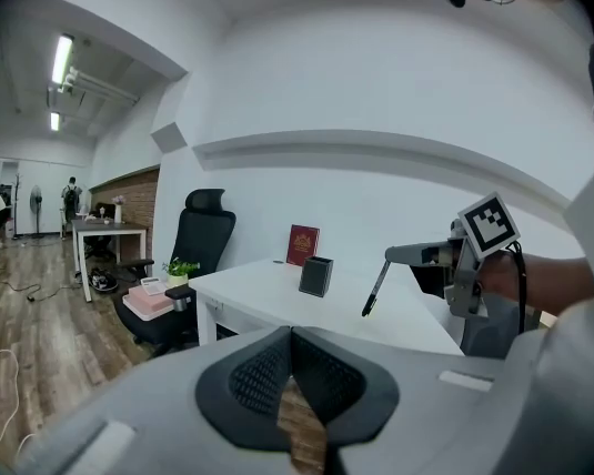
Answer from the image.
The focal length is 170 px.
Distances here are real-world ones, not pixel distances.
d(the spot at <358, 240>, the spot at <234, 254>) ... 32.1 inches.
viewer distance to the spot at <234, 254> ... 44.4 inches.
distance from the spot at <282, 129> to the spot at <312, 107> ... 8.0 inches.
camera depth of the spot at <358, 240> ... 34.6 inches.
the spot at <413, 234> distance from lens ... 31.0 inches.
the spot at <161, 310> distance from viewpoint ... 26.2 inches.
